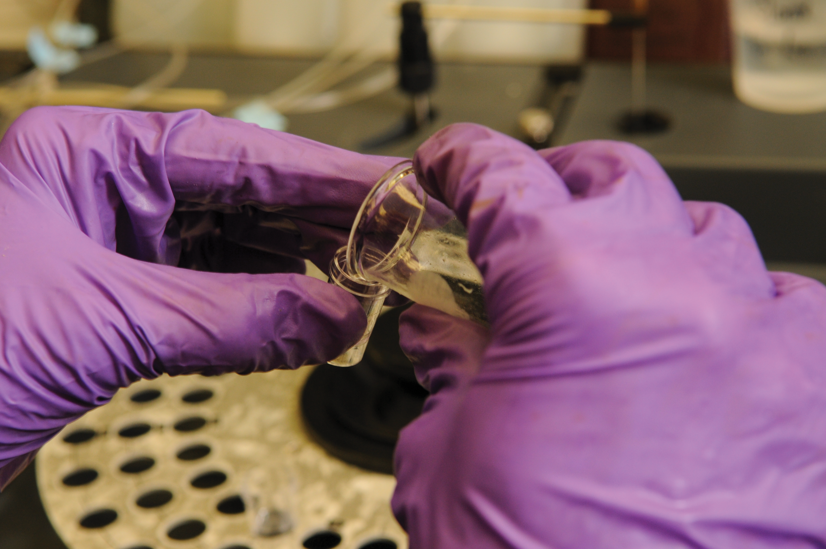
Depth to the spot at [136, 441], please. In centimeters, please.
30.7 cm
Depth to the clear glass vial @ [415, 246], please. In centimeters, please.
26.2 cm
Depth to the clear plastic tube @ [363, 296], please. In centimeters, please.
28.0 cm
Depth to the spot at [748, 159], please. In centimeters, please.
36.5 cm
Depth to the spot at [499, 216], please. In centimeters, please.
23.2 cm
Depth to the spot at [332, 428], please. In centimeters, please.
30.4 cm
